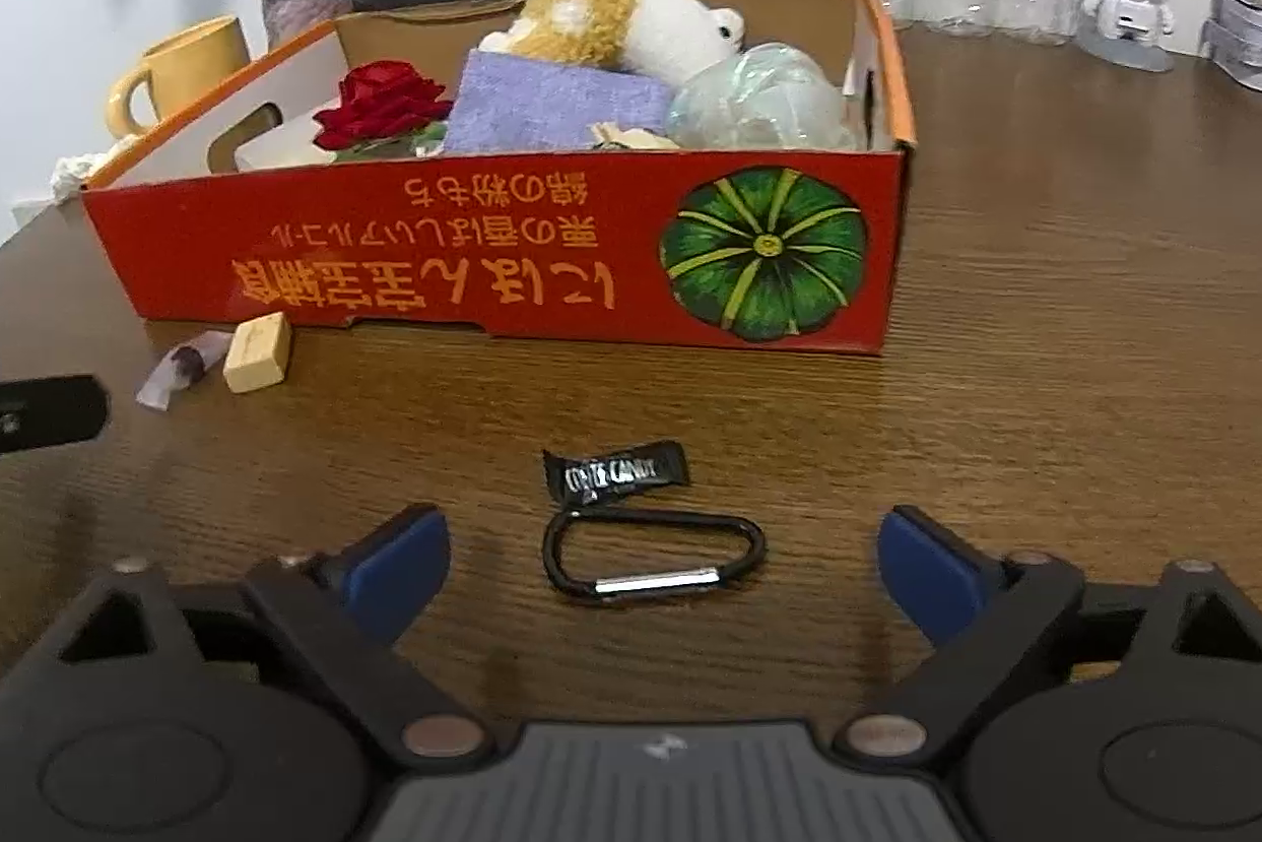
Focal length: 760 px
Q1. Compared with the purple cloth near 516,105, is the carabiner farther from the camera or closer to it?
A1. closer

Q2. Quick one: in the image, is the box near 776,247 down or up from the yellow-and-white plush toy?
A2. down

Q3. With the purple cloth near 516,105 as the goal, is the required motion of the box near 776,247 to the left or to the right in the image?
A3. left

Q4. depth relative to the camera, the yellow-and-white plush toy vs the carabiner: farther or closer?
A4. farther

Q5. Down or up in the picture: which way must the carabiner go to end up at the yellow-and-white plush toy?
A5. up

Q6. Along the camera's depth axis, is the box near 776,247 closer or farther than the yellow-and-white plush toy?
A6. closer

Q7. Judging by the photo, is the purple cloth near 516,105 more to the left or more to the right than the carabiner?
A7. left

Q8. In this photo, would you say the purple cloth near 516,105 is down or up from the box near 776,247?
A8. up

